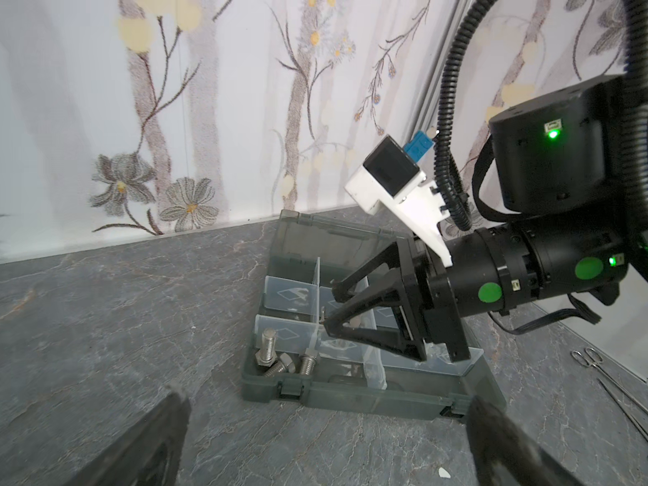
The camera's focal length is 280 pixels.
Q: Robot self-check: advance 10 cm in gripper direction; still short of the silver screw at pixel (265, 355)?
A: Yep
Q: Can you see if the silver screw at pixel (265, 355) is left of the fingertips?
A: Yep
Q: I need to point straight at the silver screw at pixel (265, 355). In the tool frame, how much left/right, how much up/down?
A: 6.5 cm left / 15.2 cm down
